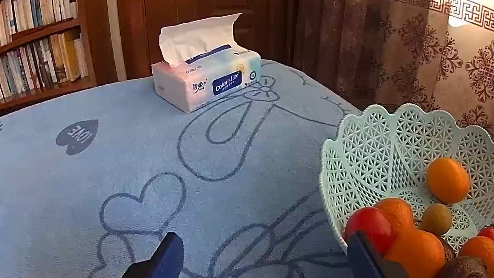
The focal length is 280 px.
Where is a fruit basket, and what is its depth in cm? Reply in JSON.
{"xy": [381, 155], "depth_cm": 23.8}
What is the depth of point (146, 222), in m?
0.20
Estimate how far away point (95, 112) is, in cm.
32.8
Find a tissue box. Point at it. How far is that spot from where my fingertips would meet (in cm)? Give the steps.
Where the fingertips would meet: at (264, 234), depth ≈ 13.1 cm
Tissue box: at (206, 77), depth ≈ 32.2 cm
Forward = object depth - fingertip depth = 32.2 - 13.1 = 19.1 cm
Right of the fingertips ≈ -7.1 cm
Down from the fingertips ≈ -13.8 cm
Distance = sqrt(forward^2 + right^2 + down^2) = sqrt(19.1^2 + (-7.1)^2 + (-13.8)^2) = 24.6 cm
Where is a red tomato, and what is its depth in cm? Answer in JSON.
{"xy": [366, 219], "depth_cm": 14.8}
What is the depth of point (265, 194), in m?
0.23
